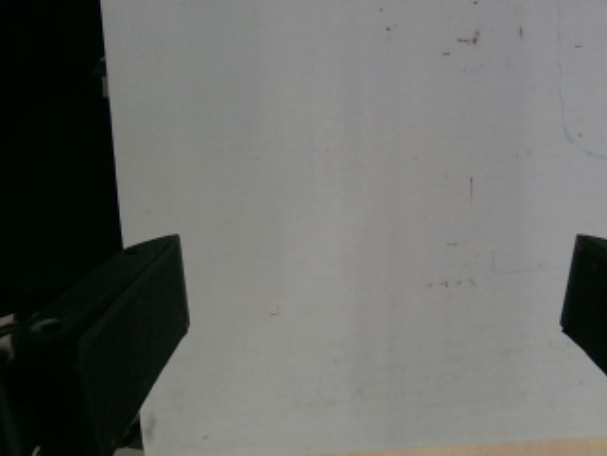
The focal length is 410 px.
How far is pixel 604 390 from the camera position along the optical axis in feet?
0.889

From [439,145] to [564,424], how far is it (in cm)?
21.5

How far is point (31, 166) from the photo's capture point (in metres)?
0.403

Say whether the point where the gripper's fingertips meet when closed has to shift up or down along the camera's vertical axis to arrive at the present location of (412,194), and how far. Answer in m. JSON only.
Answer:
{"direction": "up", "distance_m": 0.029}

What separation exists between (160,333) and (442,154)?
0.756 ft

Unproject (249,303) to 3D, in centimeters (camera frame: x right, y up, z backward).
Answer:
(-3.6, -5.1, -28.7)

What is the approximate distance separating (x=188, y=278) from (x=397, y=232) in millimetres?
145

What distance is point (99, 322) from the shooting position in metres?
0.067

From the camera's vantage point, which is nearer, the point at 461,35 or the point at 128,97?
the point at 461,35

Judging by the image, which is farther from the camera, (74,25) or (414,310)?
(74,25)

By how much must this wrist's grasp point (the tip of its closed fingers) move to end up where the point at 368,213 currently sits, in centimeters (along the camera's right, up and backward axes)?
(2.6, 1.6, -16.4)

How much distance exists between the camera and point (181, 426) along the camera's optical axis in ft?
0.977

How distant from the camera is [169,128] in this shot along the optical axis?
0.282 metres

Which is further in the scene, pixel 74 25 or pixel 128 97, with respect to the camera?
pixel 74 25

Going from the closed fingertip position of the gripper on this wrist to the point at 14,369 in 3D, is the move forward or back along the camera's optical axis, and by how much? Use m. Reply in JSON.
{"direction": "back", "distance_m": 0.051}

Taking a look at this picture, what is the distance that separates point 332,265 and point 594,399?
208 millimetres

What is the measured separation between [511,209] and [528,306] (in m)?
0.068

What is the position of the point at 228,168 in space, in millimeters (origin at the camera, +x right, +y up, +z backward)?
(-49, 40, -281)

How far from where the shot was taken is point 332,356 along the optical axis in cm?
28.5

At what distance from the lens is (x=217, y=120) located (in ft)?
0.916

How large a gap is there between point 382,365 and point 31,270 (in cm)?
34.3

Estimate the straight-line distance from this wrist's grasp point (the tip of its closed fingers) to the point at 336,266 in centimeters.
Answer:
17.0

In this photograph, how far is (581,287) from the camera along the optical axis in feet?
0.285

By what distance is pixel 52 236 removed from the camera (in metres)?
0.411

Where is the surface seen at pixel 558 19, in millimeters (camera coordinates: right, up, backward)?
(168, 137, -256)
